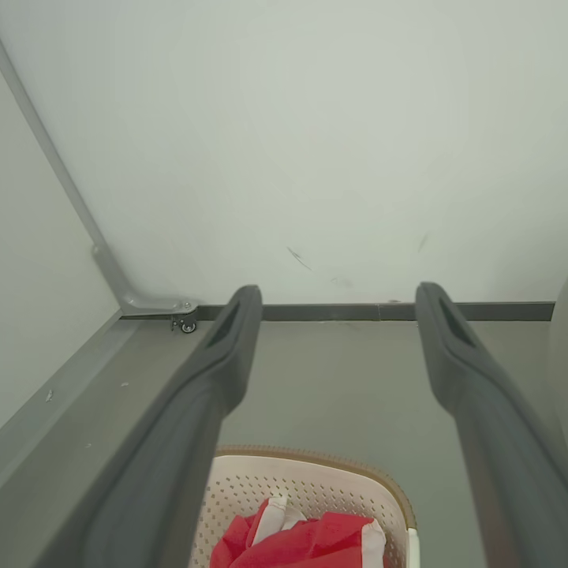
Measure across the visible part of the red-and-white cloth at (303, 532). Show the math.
Real size ≈ 19.8 cm
Edge pixels: (226, 532), (383, 532)
Apparent size = 383 - 226 = 157 px
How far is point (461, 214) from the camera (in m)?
0.702
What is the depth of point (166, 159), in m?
0.790
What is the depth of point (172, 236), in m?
0.900
